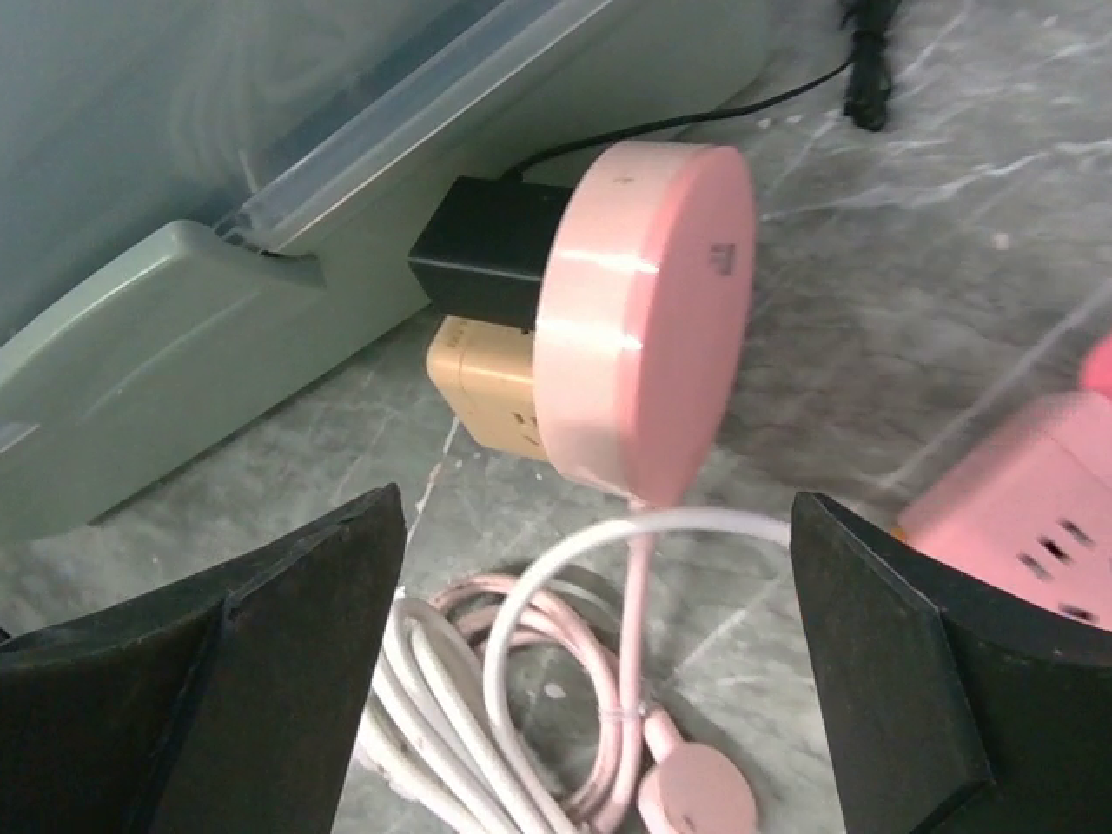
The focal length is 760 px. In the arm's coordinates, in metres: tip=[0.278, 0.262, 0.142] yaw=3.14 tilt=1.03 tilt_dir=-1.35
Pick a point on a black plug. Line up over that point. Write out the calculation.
Black plug: pixel (485, 275)
Going straight down, the gripper lands at: (705, 505)
Gap right in the image ≈ -0.045 m
Gap up in the image ≈ 0.060 m
Image right, in the arm's axes = (cos(yaw), sin(yaw)) = (cos(3.14), sin(3.14)) = (-1.000, 0.002)
Image up, in the arm's axes = (-sin(yaw), cos(yaw)) = (-0.002, -1.000)
Move = gap right * image right + gap up * image up = -0.045 * (-1.000, 0.002) + 0.060 * (-0.002, -1.000) = (0.045, -0.060) m
Target = tip + move = (0.278, 0.262) + (0.045, -0.060) = (0.323, 0.202) m
Distance to move = sqrt(0.045^2 + (-0.060)^2) = 0.075 m
Lined up before the move (within 0.02 m)? 0.075 >= 0.02, so no
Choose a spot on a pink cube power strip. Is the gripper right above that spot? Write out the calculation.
Pink cube power strip: pixel (1093, 522)
Going straight down, the gripper lands at: (705, 505)
Gap right in the image ≈ 0.099 m
Gap up in the image ≈ -0.004 m
Image right, in the arm's axes = (cos(yaw), sin(yaw)) = (cos(3.14), sin(3.14)) = (-1.000, 0.002)
Image up, in the arm's axes = (-sin(yaw), cos(yaw)) = (-0.002, -1.000)
Move = gap right * image right + gap up * image up = 0.099 * (-1.000, 0.002) + (-0.004) * (-0.002, -1.000) = (-0.099, 0.004) m
Target = tip + move = (0.278, 0.262) + (-0.099, 0.004) = (0.179, 0.266) m
Distance to move = sqrt((-0.099)^2 + 0.004^2) = 0.099 m
Lined up (within 0.02 m)? 0.099 >= 0.02, so no
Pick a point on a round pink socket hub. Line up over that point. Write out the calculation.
Round pink socket hub: pixel (642, 313)
Going straight down, the gripper lands at: (705, 505)
Gap right in the image ≈ 0.003 m
Gap up in the image ≈ 0.043 m
Image right, in the arm's axes = (cos(yaw), sin(yaw)) = (cos(3.14), sin(3.14)) = (-1.000, 0.002)
Image up, in the arm's axes = (-sin(yaw), cos(yaw)) = (-0.002, -1.000)
Move = gap right * image right + gap up * image up = 0.003 * (-1.000, 0.002) + 0.043 * (-0.002, -1.000) = (-0.003, -0.043) m
Target = tip + move = (0.278, 0.262) + (-0.003, -0.043) = (0.275, 0.219) m
Distance to move = sqrt((-0.003)^2 + (-0.043)^2) = 0.043 m
Lined up before the move (within 0.02 m)? 0.043 >= 0.02, so no
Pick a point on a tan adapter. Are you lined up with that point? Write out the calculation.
Tan adapter: pixel (482, 391)
Going straight down, the gripper lands at: (705, 505)
Gap right in the image ≈ -0.065 m
Gap up in the image ≈ 0.035 m
Image right, in the arm's axes = (cos(yaw), sin(yaw)) = (cos(3.14), sin(3.14)) = (-1.000, 0.002)
Image up, in the arm's axes = (-sin(yaw), cos(yaw)) = (-0.002, -1.000)
Move = gap right * image right + gap up * image up = -0.065 * (-1.000, 0.002) + 0.035 * (-0.002, -1.000) = (0.065, -0.035) m
Target = tip + move = (0.278, 0.262) + (0.065, -0.035) = (0.343, 0.227) m
Distance to move = sqrt(0.065^2 + (-0.035)^2) = 0.074 m
Lined up (within 0.02 m)? 0.074 >= 0.02, so no
